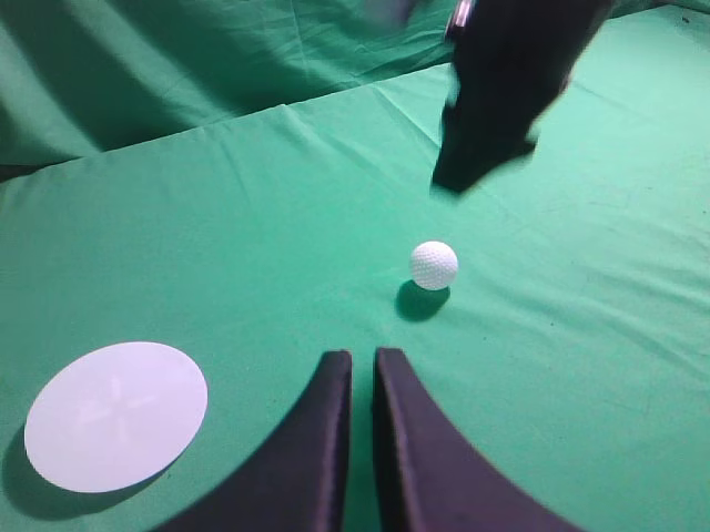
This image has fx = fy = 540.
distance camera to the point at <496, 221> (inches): 20.4
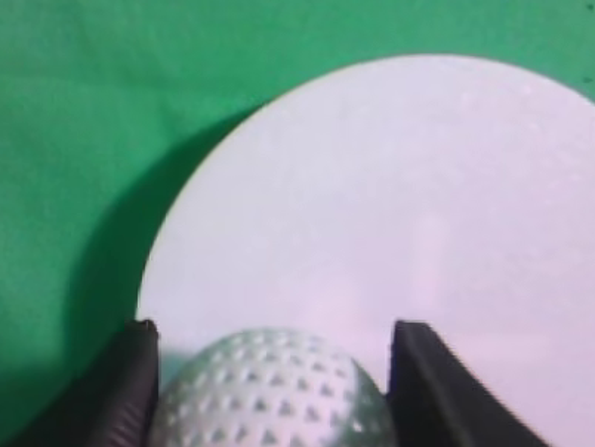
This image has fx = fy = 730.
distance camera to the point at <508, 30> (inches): 6.5
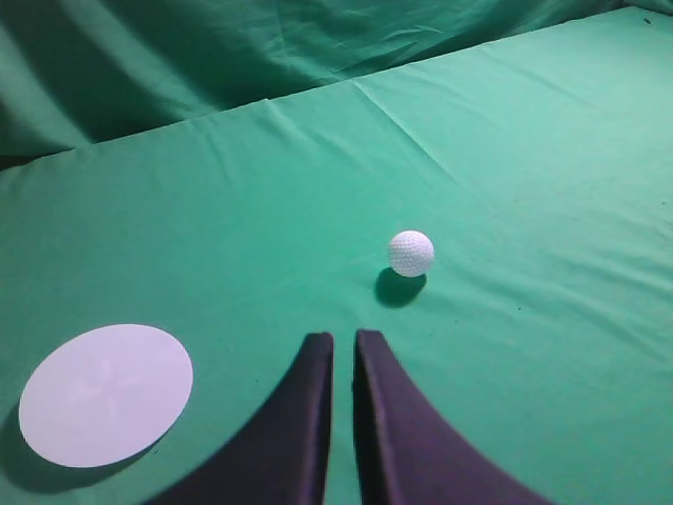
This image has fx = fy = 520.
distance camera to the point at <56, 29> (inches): 24.5
